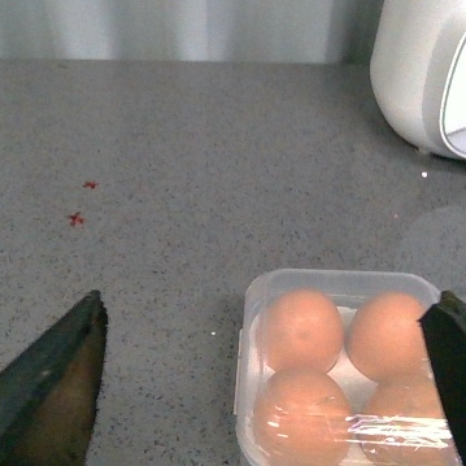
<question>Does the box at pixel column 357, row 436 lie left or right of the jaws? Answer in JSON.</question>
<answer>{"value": "right"}</answer>
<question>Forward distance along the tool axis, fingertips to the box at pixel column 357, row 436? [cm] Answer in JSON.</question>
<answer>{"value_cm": 5.3}</answer>
